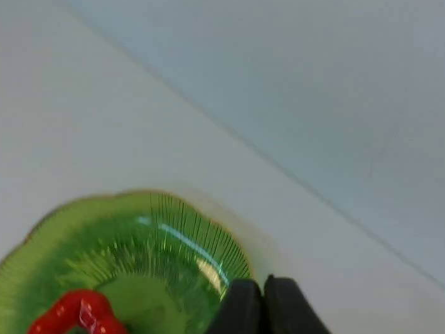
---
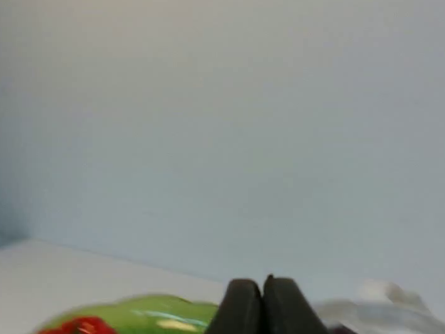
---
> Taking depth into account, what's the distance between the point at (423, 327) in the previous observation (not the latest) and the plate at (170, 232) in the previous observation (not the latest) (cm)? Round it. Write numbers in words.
Twenty-five centimetres.
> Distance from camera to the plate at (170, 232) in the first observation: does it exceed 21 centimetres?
Yep.
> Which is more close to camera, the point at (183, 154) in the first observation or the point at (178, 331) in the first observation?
The point at (178, 331) in the first observation.
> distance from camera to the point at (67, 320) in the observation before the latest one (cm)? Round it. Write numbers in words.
Forty-three centimetres.
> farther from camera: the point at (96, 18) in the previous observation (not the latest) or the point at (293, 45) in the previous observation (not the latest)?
The point at (96, 18) in the previous observation (not the latest).
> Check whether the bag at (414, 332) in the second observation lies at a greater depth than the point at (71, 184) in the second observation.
Nope.
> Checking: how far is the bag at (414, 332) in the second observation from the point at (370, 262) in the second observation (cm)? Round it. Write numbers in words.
Seventeen centimetres.
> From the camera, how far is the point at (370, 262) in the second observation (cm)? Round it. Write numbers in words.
Sixty centimetres.
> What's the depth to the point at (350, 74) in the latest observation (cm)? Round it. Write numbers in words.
Fifty-six centimetres.
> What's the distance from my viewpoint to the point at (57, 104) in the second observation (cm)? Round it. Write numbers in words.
Seventy-six centimetres.
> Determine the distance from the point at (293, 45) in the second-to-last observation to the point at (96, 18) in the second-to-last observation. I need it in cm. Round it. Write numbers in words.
Twenty-eight centimetres.
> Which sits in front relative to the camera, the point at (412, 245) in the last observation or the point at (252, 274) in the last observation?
The point at (412, 245) in the last observation.
